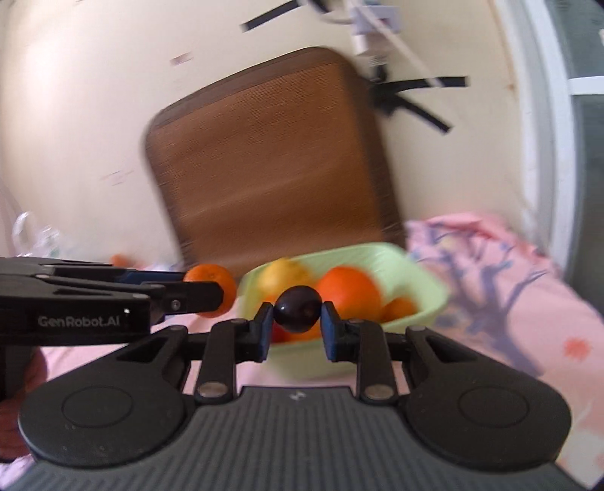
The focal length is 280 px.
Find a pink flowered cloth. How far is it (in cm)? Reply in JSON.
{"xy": [509, 286], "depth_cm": 23.6}
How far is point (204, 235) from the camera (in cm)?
46.0
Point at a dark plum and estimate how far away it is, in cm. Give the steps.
Pixel: (298, 309)
Edge pixels: (283, 328), (313, 288)
Size in pixels = √((313 − 283)² + (328 − 288)²) = 50 px
Physical size ≈ 2.5 cm
Distance from the camera = focal length × physical size ÷ size in pixels = 280 × 2.5 ÷ 50 = 14.0 cm
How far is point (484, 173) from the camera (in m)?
0.37
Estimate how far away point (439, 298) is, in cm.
19.4
